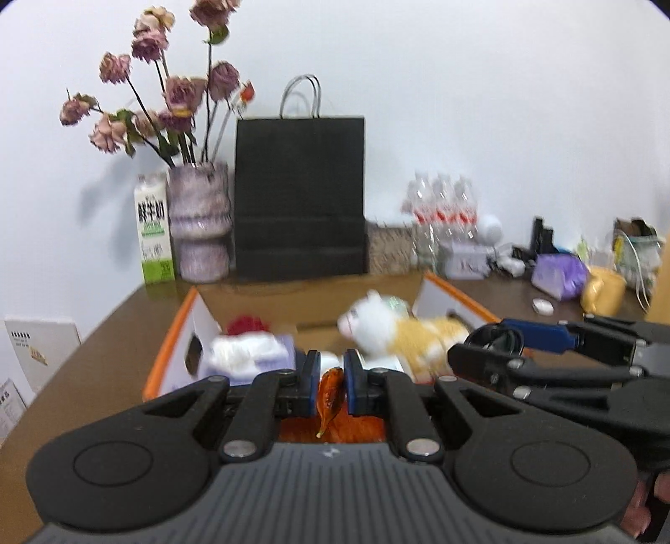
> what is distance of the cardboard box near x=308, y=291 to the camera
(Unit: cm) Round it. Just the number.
42
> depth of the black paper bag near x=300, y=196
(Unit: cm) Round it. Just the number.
59
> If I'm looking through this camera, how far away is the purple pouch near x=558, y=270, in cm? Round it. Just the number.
53
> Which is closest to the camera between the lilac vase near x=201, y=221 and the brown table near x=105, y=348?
brown table
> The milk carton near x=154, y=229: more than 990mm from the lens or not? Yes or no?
no
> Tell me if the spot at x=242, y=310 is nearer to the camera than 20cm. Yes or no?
no
